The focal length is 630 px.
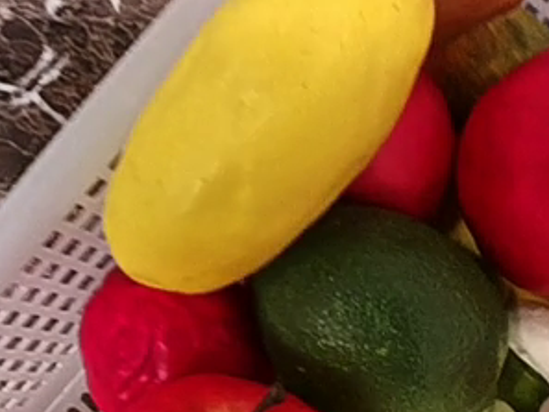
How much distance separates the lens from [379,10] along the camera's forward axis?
0.452 ft

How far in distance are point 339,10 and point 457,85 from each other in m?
0.11

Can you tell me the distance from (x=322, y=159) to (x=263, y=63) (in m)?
0.03

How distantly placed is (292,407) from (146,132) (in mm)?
84

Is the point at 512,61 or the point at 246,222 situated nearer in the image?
the point at 246,222

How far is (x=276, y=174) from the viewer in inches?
5.81

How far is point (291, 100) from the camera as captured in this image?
0.465 feet

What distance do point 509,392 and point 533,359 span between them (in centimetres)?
2.4

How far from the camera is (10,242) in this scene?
166 millimetres

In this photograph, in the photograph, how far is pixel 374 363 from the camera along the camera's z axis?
168mm

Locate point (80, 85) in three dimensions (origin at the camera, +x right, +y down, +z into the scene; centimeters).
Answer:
(-8.8, -5.5, 27.7)

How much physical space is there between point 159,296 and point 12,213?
54 mm

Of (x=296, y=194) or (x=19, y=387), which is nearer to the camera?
(x=296, y=194)

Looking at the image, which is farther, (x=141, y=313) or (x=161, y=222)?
(x=141, y=313)

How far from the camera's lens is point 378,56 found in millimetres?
140

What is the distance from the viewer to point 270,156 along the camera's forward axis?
5.74 inches

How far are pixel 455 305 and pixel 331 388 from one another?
0.04 m

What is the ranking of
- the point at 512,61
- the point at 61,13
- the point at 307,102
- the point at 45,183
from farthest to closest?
the point at 61,13 > the point at 512,61 > the point at 45,183 > the point at 307,102

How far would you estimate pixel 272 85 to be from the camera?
14.2cm

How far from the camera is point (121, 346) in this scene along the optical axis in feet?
0.64

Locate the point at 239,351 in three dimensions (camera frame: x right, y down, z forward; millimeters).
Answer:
(-10, 46, 197)

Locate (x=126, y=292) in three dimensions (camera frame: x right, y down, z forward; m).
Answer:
(-0.047, 0.028, 0.200)

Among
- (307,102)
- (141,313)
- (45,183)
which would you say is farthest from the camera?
(141,313)
